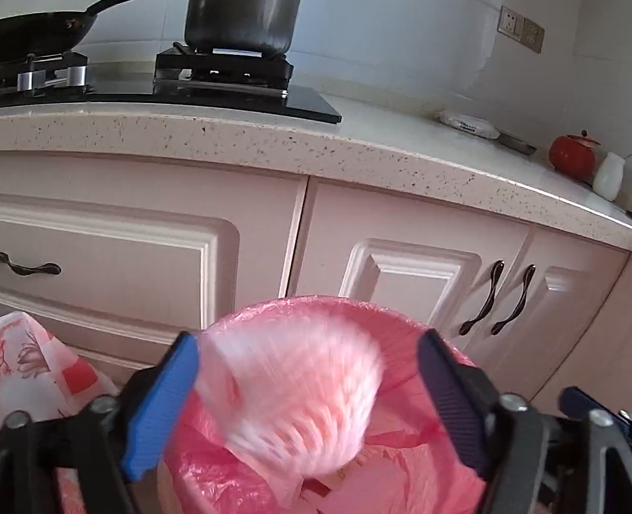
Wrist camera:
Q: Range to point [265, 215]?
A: 33.2cm
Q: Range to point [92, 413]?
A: 6.7cm
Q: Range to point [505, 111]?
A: 81.0cm
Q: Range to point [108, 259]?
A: 34.7cm
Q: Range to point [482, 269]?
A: 39.6cm
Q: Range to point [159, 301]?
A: 38.5cm
